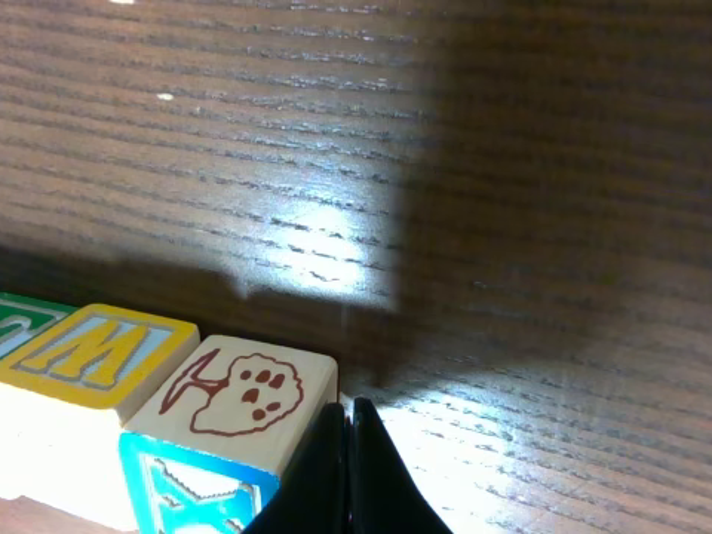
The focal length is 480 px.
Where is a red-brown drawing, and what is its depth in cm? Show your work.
Pixel: (257, 395)
Endpoints: (170, 386), (301, 401)
Size in the image = √((301 − 170)² + (401 − 386)²) = 132 px
Actual size ≈ 2.5 cm
Distance from the camera = focal length × actual size ÷ size in the image = 480 × 2.5 ÷ 132 = 9.1 cm
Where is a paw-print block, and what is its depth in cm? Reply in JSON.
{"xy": [211, 438], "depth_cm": 8.1}
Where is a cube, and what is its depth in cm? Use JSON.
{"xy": [68, 386], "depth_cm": 8.7}
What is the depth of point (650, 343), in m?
0.081
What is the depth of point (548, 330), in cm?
8.5
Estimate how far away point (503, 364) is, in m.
0.090
